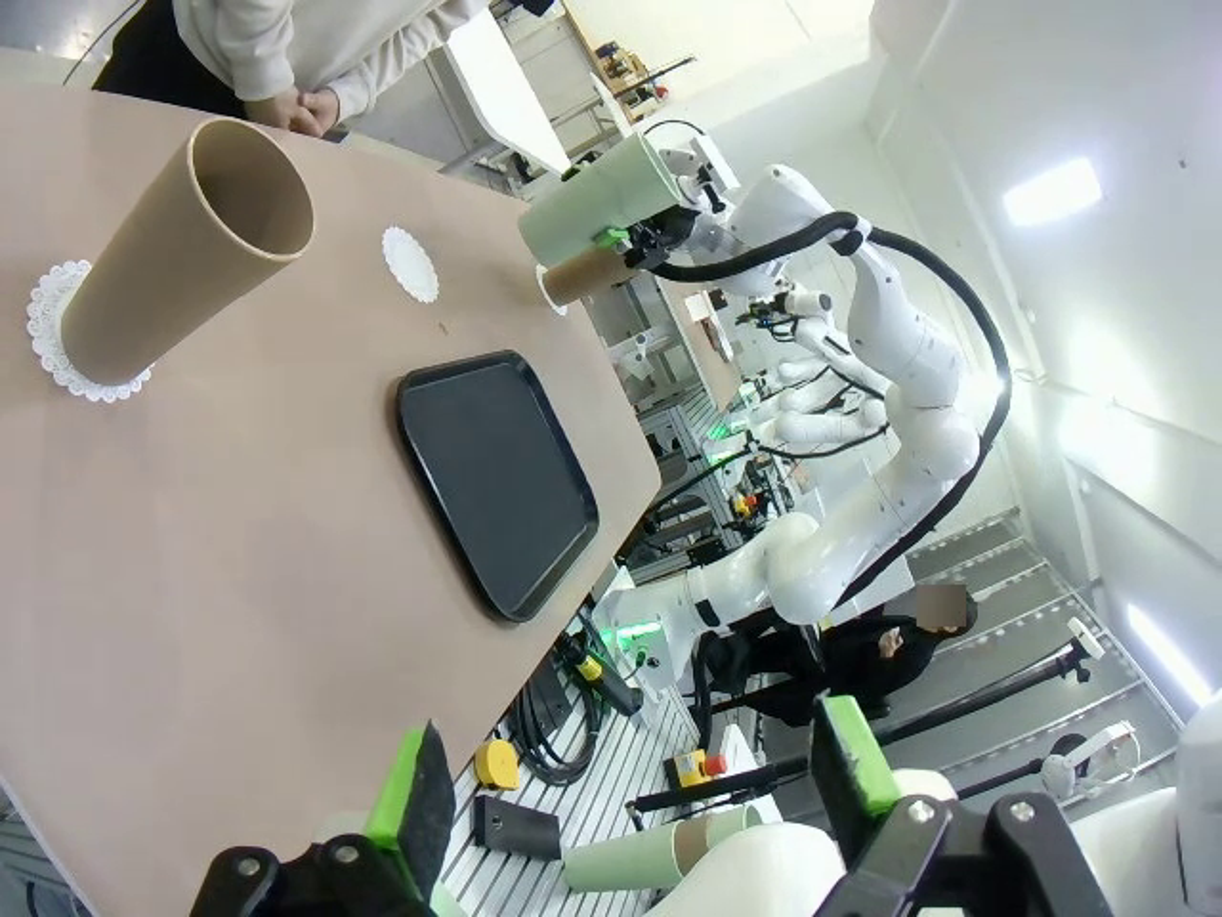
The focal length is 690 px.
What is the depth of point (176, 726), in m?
0.299
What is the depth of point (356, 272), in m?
0.620
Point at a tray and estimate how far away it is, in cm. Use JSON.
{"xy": [497, 478], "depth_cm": 72.9}
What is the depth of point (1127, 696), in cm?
289.6
